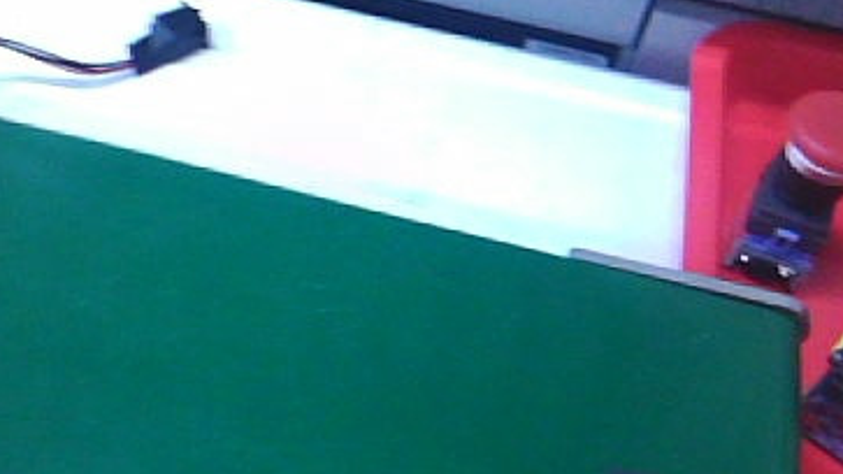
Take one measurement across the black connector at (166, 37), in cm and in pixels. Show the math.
Actual size: about 3.7 cm
Edge pixels: (131, 52), (205, 23)
Apparent size = sqrt((205 - 131)^2 + (52 - 23)^2) = 79 px
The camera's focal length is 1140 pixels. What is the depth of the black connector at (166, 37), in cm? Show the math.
Depth = focal length * actual size / apparent size = 1140 * 3.7 / 79 = 53.4 cm
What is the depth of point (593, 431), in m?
0.34
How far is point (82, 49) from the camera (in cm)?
52.4
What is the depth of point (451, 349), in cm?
35.8
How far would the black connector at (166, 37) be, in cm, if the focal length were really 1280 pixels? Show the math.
Depth = focal length * actual size / apparent size = 1280 * 3.7 / 79 = 59.9 cm
